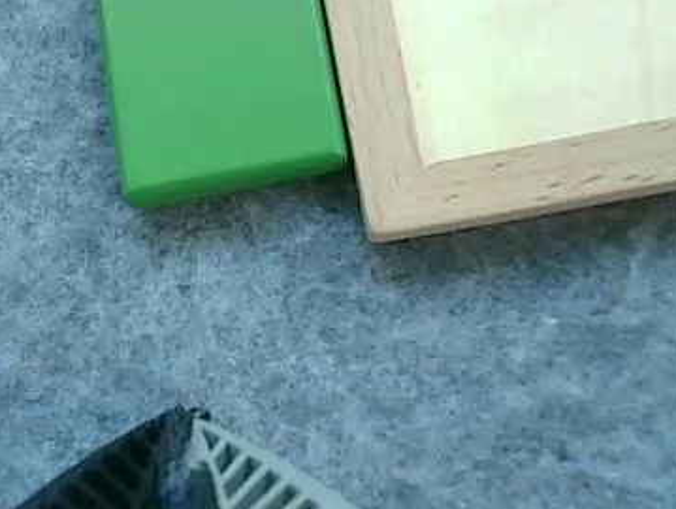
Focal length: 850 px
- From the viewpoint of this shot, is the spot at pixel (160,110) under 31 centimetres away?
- Yes
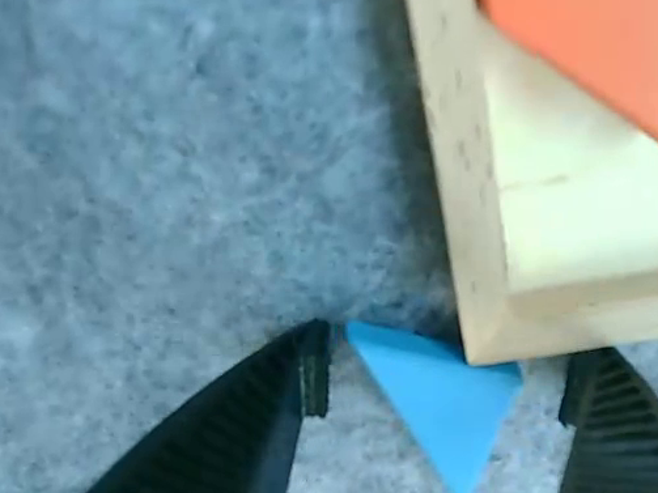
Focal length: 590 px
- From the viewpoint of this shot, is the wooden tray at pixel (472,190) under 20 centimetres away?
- Yes
